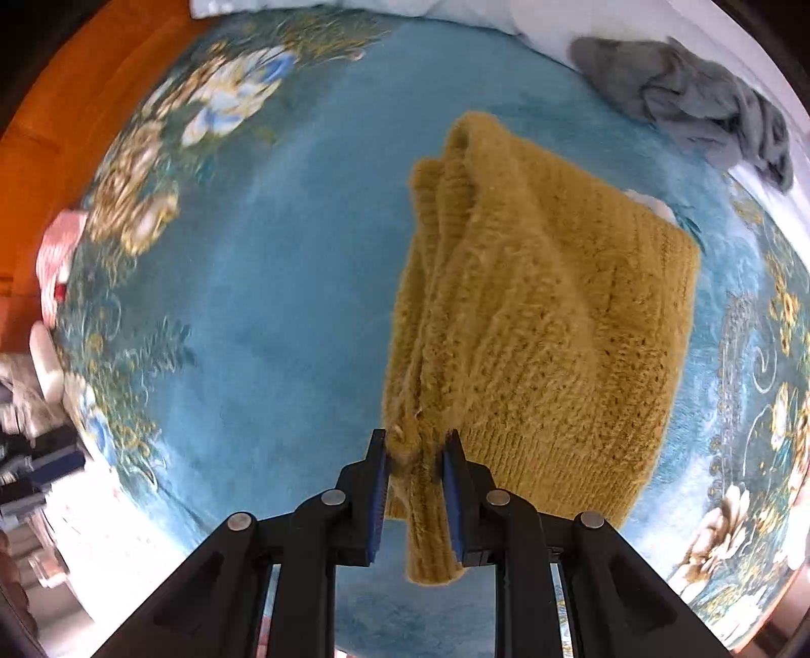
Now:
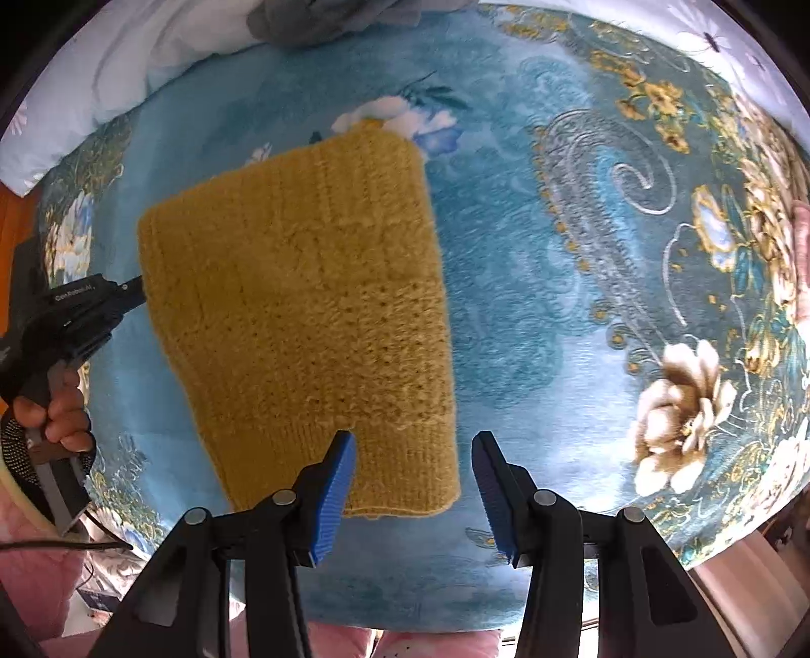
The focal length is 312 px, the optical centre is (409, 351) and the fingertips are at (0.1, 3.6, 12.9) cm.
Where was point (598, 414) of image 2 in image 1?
[682, 517]
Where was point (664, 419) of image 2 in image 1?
[707, 538]
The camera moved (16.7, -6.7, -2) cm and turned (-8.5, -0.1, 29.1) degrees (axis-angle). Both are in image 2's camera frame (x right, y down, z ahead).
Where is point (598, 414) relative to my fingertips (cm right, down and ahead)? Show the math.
Same point in image 1: (682, 517)
Lens distortion: too large to triangulate
Depth ≈ 22.6 cm
Right of the camera ≈ 16.0 cm
Down from the camera ≈ 5.3 cm
Offset = (right, down, depth) − fingertips = (16.0, 5.3, 22.6) − (0.1, 3.6, 12.9) = (15.9, 1.7, 9.7) cm
Is that point where the fingertips would close? no
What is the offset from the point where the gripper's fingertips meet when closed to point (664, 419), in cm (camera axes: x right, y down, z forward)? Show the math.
Same point in image 1: (707, 538)
Lens distortion: too large to triangulate
Depth ≈ 20.6 cm
Right of the camera ≈ 22.9 cm
Down from the camera ≈ 6.1 cm
Offset = (right, down, depth) − fingertips = (22.9, 6.1, 20.6) − (0.1, 3.6, 12.9) = (22.8, 2.5, 7.7) cm
Is that point where the fingertips would close? no
